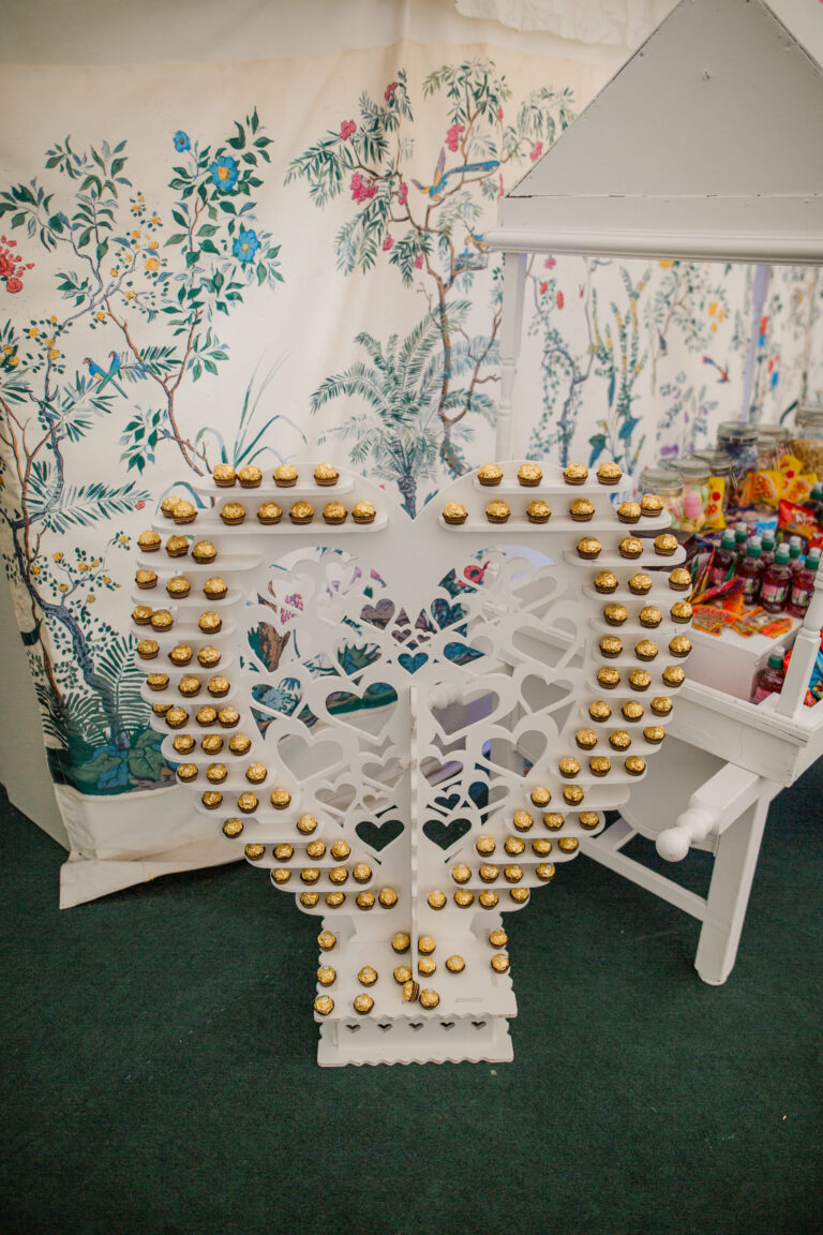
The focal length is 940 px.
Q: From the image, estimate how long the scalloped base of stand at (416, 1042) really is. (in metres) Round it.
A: I'd put the scalloped base of stand at (416, 1042) at 0.30 m.
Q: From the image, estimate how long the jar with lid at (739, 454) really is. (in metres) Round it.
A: I'd put the jar with lid at (739, 454) at 0.18 m.
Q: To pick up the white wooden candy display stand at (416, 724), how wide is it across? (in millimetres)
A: Maybe 735 mm.
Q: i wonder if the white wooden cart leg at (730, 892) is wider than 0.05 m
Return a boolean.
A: True
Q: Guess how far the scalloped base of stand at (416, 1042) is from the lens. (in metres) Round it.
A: The depth is 1.48 m.
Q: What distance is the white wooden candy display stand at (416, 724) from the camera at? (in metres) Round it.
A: About 1.31 m.
